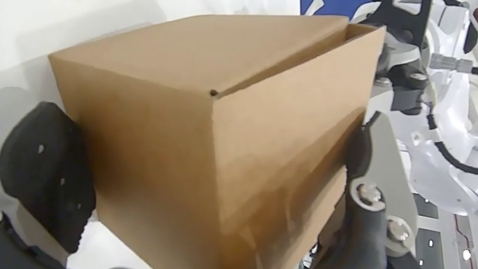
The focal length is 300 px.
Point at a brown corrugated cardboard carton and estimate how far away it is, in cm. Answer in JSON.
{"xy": [216, 126], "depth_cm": 6.7}
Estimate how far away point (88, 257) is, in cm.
13.6
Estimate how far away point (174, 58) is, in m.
0.091
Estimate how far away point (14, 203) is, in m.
0.085
